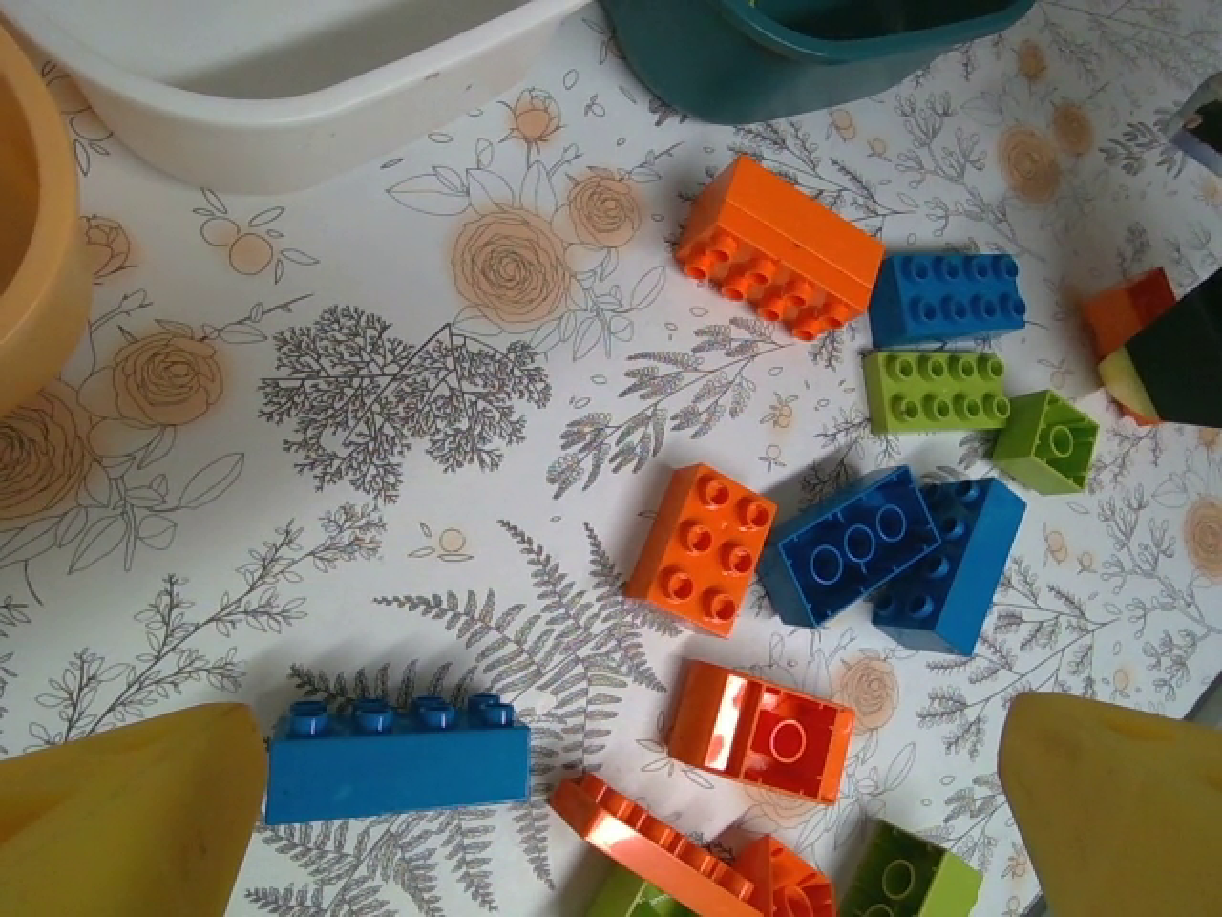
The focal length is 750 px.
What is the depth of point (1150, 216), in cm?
37.5
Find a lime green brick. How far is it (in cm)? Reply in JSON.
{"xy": [936, 390], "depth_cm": 29.5}
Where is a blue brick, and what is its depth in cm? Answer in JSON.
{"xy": [948, 298], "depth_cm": 28.8}
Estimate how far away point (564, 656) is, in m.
0.235
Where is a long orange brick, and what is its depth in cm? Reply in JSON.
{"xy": [778, 247], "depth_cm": 24.7}
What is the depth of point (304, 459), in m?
0.214
